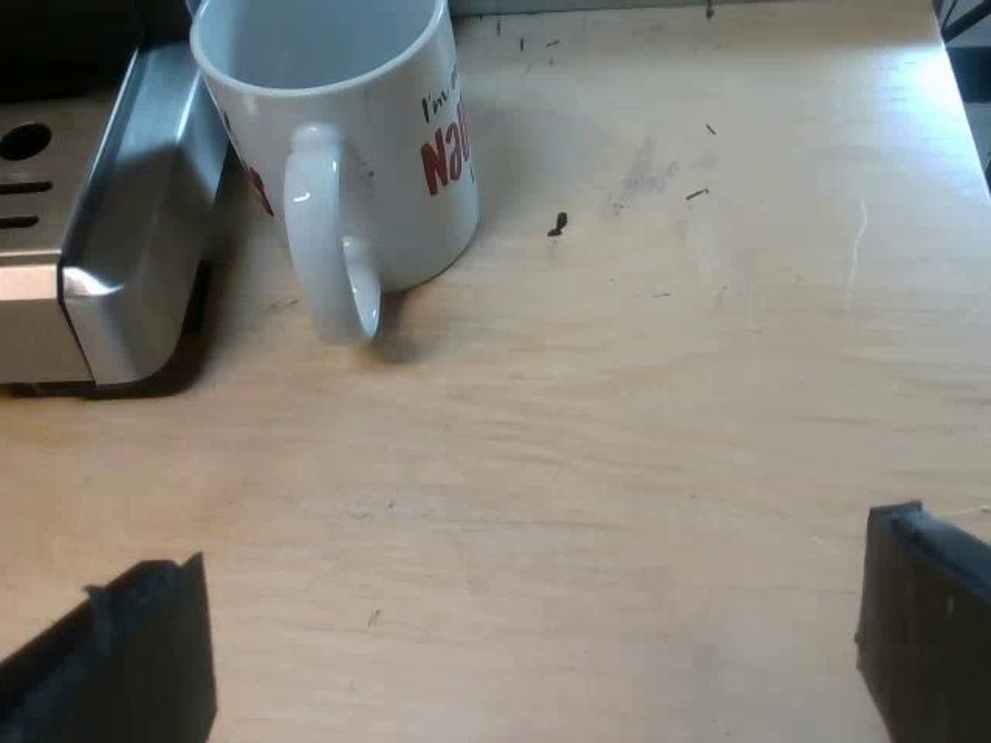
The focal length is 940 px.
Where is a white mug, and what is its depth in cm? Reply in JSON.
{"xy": [349, 130], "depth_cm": 28.8}
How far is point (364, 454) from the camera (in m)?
0.32
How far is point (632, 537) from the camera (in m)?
0.29
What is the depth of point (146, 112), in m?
0.34
